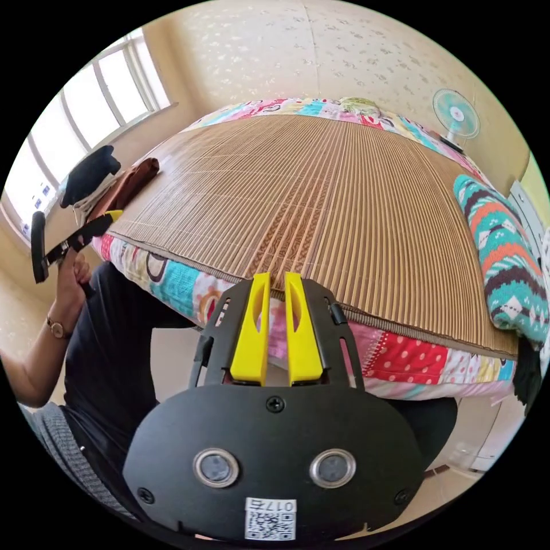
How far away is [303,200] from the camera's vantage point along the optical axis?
0.236 meters

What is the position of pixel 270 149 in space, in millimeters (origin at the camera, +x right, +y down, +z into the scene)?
(-15, -348, 340)

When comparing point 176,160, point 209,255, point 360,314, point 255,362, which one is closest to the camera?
point 255,362

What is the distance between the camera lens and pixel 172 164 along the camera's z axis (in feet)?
1.342

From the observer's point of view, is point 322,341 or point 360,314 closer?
point 322,341

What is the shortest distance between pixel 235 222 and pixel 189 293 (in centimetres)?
12.6

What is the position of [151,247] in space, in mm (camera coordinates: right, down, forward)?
(-225, -62, 235)

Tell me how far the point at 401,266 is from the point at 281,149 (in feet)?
1.303

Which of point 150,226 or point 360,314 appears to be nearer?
point 360,314

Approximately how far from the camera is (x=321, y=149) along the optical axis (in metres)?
0.327

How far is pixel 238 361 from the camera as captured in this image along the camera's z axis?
64mm

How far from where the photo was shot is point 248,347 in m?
0.069

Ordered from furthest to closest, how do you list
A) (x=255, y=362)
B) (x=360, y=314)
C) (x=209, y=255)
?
(x=209, y=255)
(x=360, y=314)
(x=255, y=362)

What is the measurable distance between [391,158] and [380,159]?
2.29 inches

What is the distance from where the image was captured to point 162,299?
229 mm

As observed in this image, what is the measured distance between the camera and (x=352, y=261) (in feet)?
0.581

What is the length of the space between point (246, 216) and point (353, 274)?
17.7 cm

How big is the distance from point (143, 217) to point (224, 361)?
0.409m

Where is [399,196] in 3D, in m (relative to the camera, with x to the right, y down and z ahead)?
(0.237, -0.163, 0.227)

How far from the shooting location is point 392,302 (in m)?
0.150

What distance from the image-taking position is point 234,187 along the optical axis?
0.904ft
